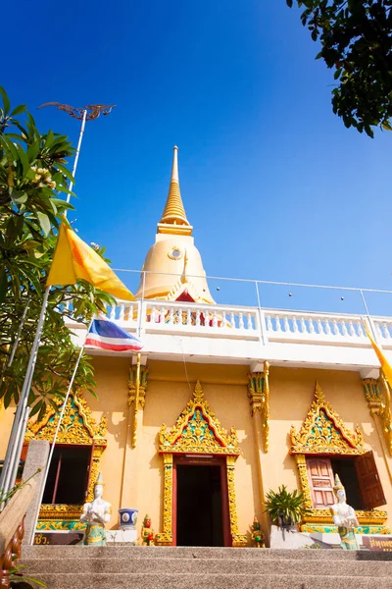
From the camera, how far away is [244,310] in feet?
30.7

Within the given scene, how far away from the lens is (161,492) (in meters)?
7.88

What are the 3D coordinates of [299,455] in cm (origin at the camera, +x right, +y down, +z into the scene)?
(191, 298, 848)

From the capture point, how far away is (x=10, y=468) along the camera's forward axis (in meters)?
3.73

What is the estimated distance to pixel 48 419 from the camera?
8.22m

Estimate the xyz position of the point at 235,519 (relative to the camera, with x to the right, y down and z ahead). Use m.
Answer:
(0.67, 3.82, 7.81)

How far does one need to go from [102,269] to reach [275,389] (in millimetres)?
5624

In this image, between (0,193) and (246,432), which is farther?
(246,432)

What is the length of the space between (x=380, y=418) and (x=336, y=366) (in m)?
1.33

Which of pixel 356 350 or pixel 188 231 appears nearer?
pixel 356 350

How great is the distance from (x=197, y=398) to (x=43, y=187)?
592cm

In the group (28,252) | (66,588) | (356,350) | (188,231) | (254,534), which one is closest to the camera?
(66,588)

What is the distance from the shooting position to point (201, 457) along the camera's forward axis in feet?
27.5

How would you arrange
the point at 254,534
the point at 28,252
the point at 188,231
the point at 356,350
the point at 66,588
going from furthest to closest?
the point at 188,231 → the point at 356,350 → the point at 254,534 → the point at 28,252 → the point at 66,588

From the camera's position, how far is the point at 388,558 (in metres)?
5.09

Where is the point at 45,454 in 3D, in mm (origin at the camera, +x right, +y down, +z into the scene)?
(-1726, 1828, 5273)

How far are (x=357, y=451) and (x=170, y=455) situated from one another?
11.6 feet

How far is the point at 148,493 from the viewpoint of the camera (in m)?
7.84

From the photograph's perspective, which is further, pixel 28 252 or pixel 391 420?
pixel 391 420

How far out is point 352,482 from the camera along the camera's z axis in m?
11.3

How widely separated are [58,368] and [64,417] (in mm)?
908

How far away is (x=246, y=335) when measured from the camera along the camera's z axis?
8.98m

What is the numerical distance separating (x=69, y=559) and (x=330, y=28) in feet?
15.4
